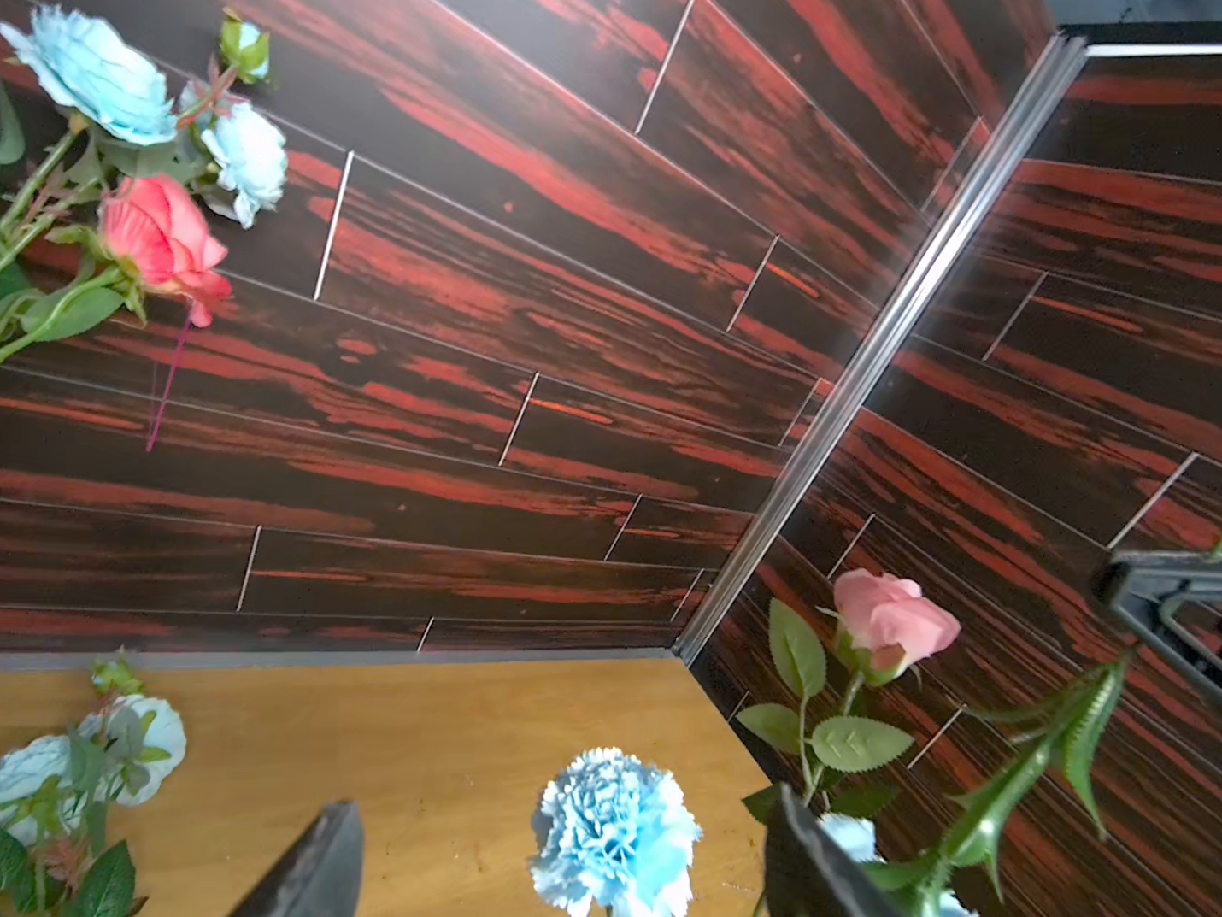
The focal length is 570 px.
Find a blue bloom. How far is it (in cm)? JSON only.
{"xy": [618, 832], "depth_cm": 22.0}
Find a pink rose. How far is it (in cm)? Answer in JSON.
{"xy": [156, 234], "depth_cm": 31.3}
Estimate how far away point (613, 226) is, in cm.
55.4
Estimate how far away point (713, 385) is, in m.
0.742
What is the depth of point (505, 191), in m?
0.490
